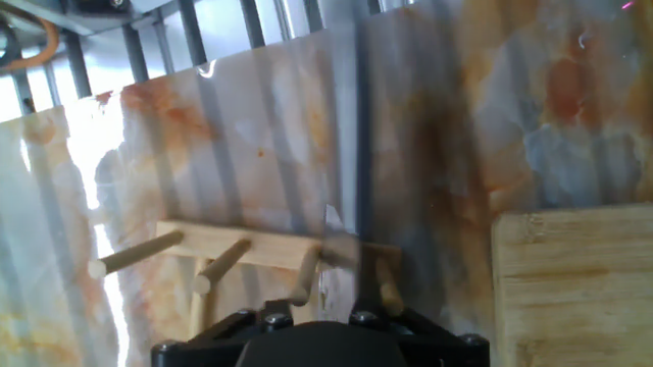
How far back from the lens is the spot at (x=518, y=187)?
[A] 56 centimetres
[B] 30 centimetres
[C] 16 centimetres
[B]
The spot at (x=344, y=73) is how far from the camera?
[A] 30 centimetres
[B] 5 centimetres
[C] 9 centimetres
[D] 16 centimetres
[A]
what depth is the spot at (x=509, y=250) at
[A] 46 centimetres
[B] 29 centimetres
[B]
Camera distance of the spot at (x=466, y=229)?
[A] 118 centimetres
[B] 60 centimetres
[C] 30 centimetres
[C]
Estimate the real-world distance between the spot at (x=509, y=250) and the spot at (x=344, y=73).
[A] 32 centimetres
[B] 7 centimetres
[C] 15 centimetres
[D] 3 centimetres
[C]
